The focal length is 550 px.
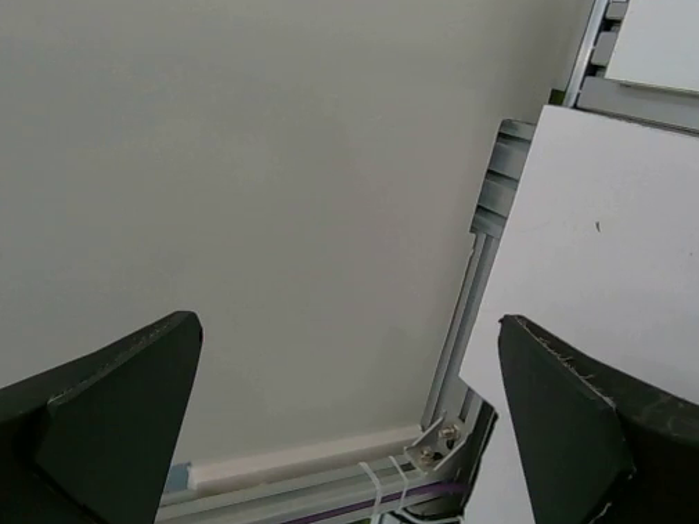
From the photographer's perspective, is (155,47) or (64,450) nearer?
(64,450)

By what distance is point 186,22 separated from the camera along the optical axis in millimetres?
284

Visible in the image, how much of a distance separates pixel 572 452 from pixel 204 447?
0.340 metres

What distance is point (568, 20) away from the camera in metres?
0.395

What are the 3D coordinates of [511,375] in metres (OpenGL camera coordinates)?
(0.042, -0.029, -0.136)

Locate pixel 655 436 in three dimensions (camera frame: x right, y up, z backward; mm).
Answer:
(39, -22, -67)

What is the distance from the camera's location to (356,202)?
373mm

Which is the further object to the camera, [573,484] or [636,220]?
[636,220]

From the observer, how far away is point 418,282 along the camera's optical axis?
0.427m

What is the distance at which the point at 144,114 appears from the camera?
0.291 metres

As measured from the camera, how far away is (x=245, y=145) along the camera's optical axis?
323 millimetres

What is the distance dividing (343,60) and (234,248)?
13.4cm

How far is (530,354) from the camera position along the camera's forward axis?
0.391 ft

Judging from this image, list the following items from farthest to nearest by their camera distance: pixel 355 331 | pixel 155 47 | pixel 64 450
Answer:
pixel 355 331, pixel 155 47, pixel 64 450

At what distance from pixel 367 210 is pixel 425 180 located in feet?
0.166

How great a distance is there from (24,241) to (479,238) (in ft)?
1.024

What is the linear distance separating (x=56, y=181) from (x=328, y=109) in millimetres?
159

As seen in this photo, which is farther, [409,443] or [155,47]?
[409,443]

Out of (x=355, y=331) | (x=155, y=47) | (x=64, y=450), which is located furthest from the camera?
(x=355, y=331)

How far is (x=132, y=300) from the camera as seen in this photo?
1.065 ft

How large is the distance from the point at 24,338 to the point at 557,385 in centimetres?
29.9

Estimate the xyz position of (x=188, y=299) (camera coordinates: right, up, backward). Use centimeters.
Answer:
(-9.9, -2.3, -34.1)

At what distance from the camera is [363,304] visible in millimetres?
409
